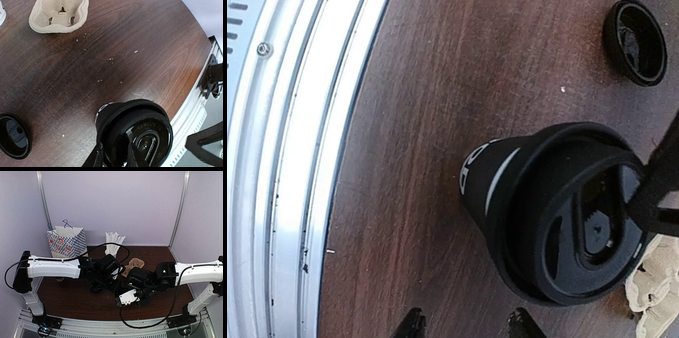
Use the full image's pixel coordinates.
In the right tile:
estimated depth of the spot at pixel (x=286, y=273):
19.4 centimeters
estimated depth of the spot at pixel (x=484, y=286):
24.2 centimeters
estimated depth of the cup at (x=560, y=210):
9.8 centimeters
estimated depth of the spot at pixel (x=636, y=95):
24.9 centimeters
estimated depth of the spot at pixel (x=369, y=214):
20.4 centimeters
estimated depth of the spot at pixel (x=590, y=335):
30.6 centimeters
